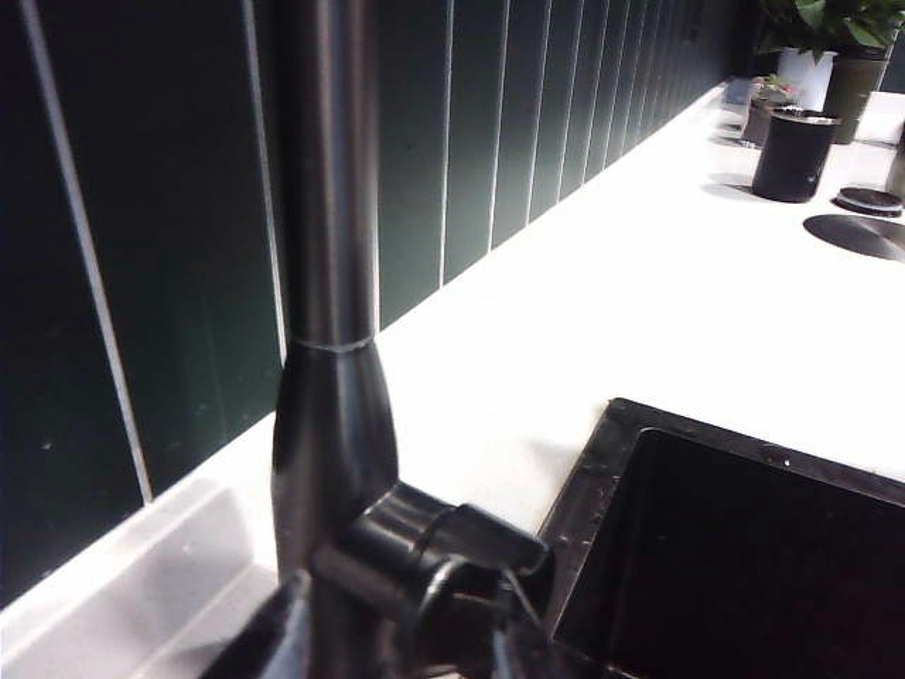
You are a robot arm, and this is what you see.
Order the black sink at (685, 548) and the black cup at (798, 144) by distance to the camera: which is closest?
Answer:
the black sink
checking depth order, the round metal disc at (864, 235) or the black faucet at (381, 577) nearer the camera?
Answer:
the black faucet
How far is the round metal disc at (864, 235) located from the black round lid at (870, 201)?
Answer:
7.1 inches
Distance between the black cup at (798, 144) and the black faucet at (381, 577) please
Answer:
34.5 inches
